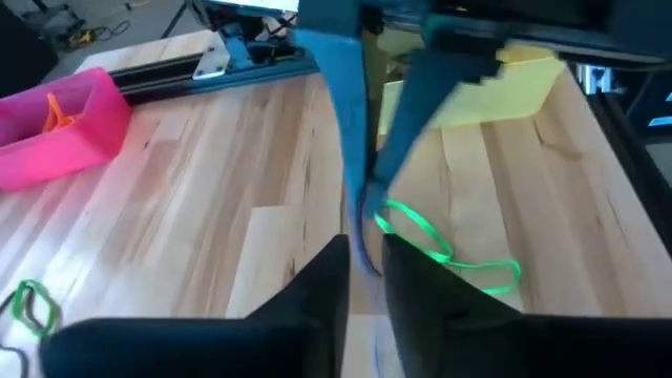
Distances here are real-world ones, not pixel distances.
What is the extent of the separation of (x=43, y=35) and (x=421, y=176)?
13.843 ft

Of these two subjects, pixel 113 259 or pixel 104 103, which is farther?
pixel 104 103

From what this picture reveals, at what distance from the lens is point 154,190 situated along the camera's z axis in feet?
1.255

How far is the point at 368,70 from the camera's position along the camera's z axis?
0.122m

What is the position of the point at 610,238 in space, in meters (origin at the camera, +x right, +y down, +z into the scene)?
(0.189, 0.033, 0.234)

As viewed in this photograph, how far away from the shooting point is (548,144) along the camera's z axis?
0.955 ft

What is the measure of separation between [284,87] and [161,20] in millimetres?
3247

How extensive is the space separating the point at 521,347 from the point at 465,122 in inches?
12.36

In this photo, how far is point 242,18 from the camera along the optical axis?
15.90 inches

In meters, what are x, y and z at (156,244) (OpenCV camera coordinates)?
(-0.179, 0.052, 0.334)

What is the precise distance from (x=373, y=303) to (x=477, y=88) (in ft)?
0.645

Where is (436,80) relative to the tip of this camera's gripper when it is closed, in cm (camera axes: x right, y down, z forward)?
(2.2, -5.6, 0.2)

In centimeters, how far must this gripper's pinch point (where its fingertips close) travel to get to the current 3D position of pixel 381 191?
3.7

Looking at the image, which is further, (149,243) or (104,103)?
(104,103)

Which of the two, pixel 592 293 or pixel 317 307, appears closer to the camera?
pixel 317 307

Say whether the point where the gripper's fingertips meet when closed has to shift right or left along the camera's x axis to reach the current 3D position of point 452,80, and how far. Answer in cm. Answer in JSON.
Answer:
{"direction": "right", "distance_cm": 2.6}

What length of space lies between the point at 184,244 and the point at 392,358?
218mm

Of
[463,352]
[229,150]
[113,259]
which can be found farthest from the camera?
[229,150]

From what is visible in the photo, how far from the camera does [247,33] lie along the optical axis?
413 millimetres

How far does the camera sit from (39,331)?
305mm

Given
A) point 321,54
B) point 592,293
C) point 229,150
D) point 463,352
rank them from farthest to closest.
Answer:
point 229,150, point 592,293, point 321,54, point 463,352

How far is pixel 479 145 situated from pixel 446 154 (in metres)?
0.030

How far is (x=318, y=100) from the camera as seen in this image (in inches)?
15.87

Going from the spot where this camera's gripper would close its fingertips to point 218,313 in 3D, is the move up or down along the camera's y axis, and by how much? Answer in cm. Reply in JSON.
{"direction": "down", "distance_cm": 8.0}

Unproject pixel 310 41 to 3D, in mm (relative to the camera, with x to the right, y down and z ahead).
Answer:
(-9, -51, 115)

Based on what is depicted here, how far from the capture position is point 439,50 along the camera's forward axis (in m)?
0.104

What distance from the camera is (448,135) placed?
1.060 feet
